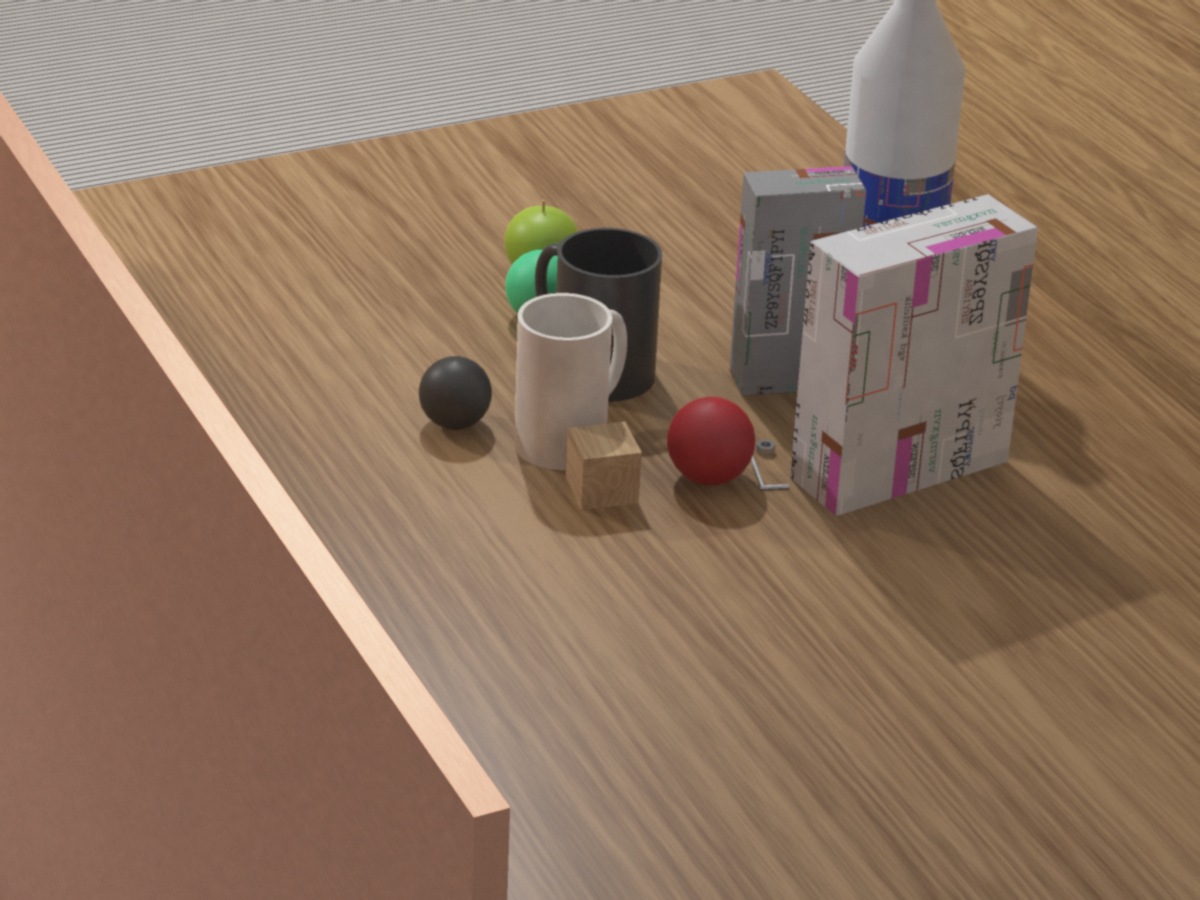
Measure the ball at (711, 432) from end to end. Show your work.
True size ~ 6.6 cm
Endpoints: (711, 396), (711, 484)
Size in pixels = 484 - 396 = 88 px
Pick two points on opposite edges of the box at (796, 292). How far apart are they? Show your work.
True size ~ 18.4 cm
Endpoints: (789, 392), (805, 169)
Size in pixels = sqrt((805 - 789)**2 + (392 - 169)**2) = 224 px
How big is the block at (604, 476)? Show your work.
True size ~ 6.2 cm
Endpoints: (599, 424), (608, 506)
Size in pixels = sqrt((608 - 599)**2 + (506 - 424)**2) = 82 px
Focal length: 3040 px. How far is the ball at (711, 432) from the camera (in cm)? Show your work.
Depth = focal length * true size / size in pixels = 3040 * 6.6 / 88 = 228.0 cm
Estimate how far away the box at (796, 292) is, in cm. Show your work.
Depth = focal length * true size / size in pixels = 3040 * 18.4 / 224 = 249.7 cm
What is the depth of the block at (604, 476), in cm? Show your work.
Depth = focal length * true size / size in pixels = 3040 * 6.2 / 82 = 229.9 cm
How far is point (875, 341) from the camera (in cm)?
219.9
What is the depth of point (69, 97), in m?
4.424
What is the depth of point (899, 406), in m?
2.246
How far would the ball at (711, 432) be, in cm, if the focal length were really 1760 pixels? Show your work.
Depth = focal length * true size / size in pixels = 1760 * 6.6 / 88 = 132.0 cm
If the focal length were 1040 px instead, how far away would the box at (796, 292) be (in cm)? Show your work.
Depth = focal length * true size / size in pixels = 1040 * 18.4 / 224 = 85.4 cm
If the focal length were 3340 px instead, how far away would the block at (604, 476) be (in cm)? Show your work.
Depth = focal length * true size / size in pixels = 3340 * 6.2 / 82 = 252.5 cm
